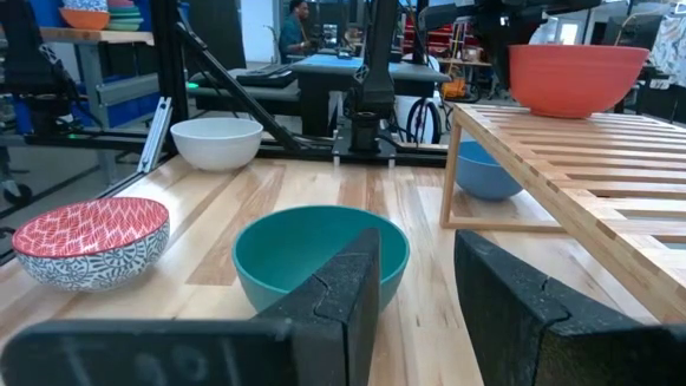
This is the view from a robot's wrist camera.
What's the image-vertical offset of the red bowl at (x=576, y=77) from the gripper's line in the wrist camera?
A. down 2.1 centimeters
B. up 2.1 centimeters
B
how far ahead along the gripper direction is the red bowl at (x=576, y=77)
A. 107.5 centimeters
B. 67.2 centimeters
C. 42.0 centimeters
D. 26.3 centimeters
D
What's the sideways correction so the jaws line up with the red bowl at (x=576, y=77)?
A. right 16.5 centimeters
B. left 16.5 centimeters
A
